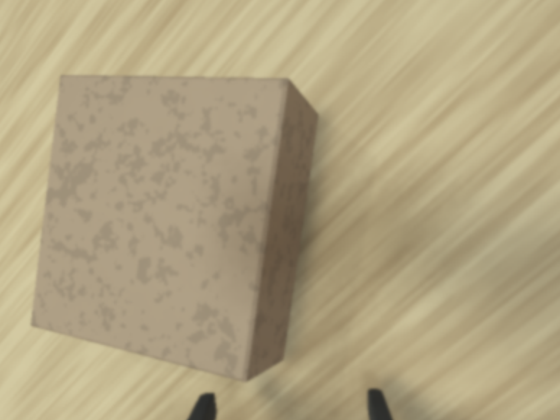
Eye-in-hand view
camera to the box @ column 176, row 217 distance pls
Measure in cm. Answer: The camera is 10.1 cm from the box @ column 176, row 217.
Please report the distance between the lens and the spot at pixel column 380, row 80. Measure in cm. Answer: Approximately 11.1 cm.
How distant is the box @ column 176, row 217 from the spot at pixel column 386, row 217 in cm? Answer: approx 5.2 cm
